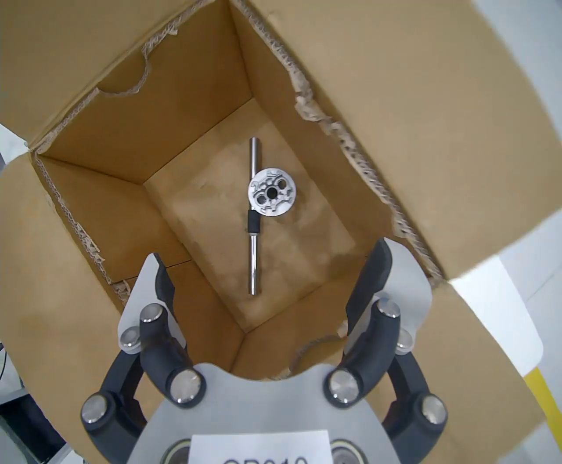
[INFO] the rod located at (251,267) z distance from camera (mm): 308
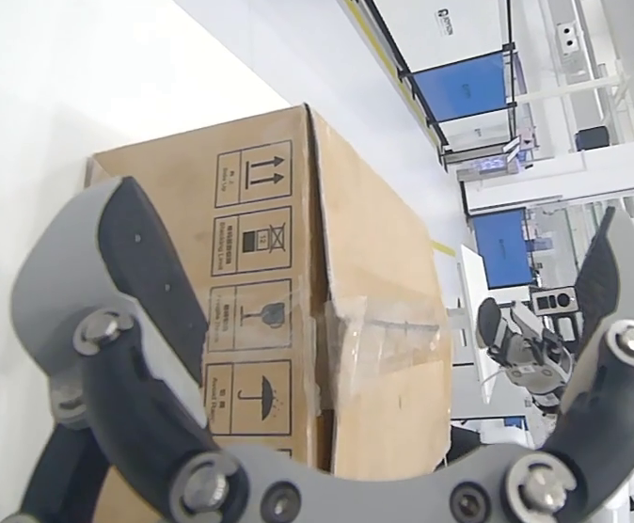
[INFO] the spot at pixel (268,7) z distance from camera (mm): 1865
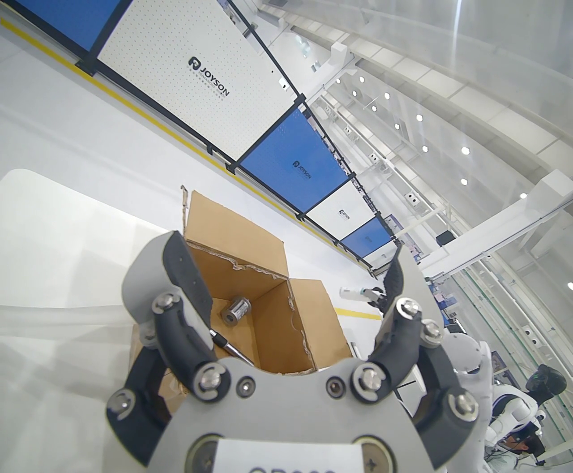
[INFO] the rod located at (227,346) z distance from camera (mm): 479
